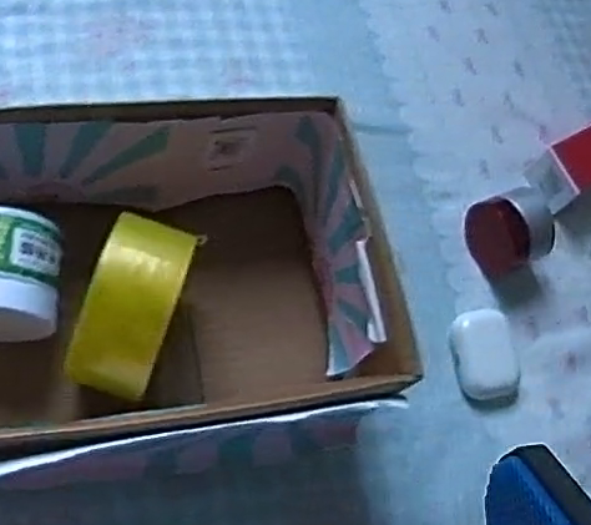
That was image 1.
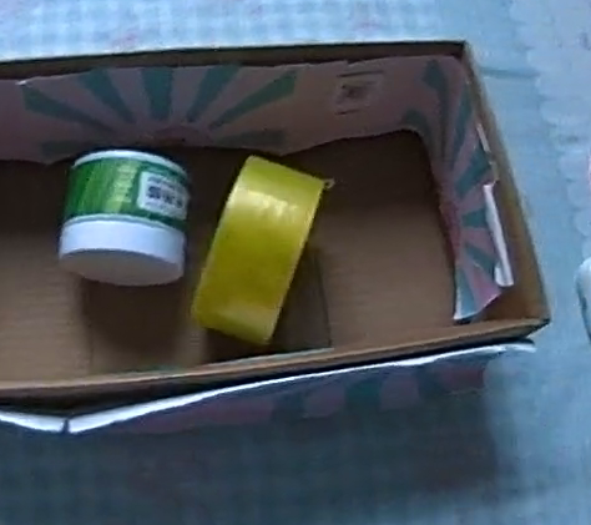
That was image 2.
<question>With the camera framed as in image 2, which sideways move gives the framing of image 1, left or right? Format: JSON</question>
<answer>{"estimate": "right"}</answer>
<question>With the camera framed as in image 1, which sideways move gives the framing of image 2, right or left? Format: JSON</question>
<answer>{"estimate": "left"}</answer>
